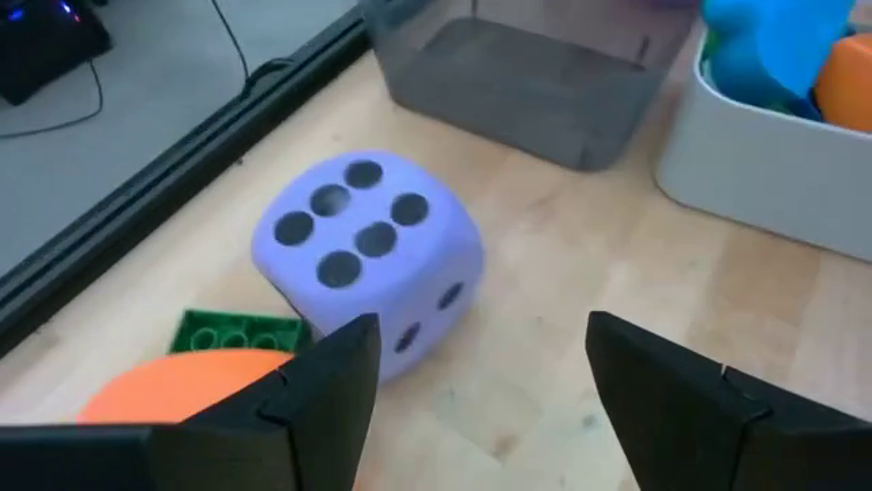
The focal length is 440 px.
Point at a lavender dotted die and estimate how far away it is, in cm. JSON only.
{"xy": [368, 259], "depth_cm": 17.6}
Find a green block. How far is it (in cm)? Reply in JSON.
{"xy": [240, 332], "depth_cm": 21.2}
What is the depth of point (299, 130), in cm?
33.1
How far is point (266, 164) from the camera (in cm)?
31.4
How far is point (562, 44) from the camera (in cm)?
35.8
